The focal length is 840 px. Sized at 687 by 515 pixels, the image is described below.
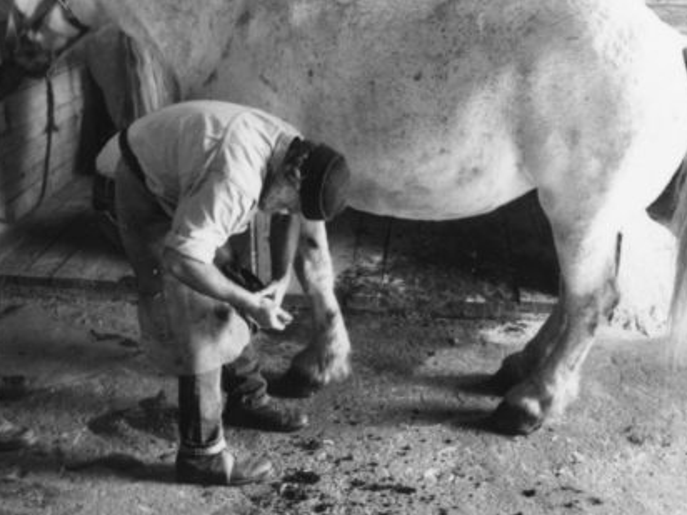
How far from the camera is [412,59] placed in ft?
11.4

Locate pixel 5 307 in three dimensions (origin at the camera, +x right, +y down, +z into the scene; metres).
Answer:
(-1.87, 0.28, 4.78)

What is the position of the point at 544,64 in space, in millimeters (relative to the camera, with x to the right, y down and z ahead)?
(807, -777, 3308)

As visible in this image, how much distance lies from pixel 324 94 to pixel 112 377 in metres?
1.75

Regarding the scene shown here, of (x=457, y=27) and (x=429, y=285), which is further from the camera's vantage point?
(x=429, y=285)

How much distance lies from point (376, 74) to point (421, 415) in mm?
1551

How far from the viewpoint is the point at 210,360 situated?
3.17 meters

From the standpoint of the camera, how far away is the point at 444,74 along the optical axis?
3424 mm

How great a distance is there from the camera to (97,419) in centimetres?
381

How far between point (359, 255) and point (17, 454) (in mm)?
2516

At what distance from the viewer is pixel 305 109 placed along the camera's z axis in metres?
3.66

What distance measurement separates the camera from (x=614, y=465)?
3.45 meters

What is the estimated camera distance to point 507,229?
18.9 feet

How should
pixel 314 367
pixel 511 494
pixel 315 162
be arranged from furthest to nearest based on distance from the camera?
pixel 314 367 > pixel 511 494 > pixel 315 162

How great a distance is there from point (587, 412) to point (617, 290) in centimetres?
59

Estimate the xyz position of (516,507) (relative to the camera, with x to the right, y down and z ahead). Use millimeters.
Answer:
(667, 966, 3198)

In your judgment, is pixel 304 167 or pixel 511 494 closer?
pixel 304 167

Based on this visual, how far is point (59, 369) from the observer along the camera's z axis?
13.9ft

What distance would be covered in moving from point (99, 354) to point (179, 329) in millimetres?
1427

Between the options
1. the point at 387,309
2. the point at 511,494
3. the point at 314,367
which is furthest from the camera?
the point at 387,309

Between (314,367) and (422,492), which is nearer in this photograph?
(422,492)

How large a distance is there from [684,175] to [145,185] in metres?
2.36

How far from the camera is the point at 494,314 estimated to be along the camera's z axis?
4722 mm
